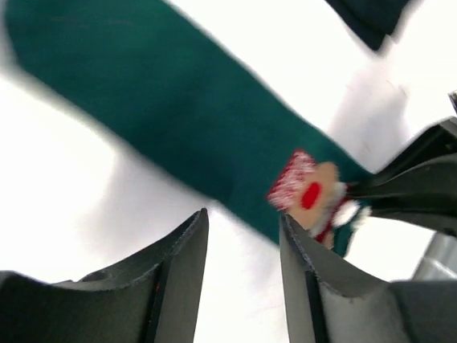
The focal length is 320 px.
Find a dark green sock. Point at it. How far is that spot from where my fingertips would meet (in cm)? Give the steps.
Where the fingertips would meet: pixel (243, 219), depth ≈ 14.9 cm
Dark green sock: pixel (113, 49), depth ≈ 16.8 cm
Forward = object depth − fingertip depth = 16.8 − 14.9 = 1.9 cm
Right of the fingertips ≈ -7.1 cm
Down from the fingertips ≈ -8.9 cm
Total distance = √(forward² + right² + down²) = √(1.9² + (-7.1)² + (-8.9)²) = 11.5 cm
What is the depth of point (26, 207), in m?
0.166
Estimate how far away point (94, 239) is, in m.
0.181
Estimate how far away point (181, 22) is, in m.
0.180
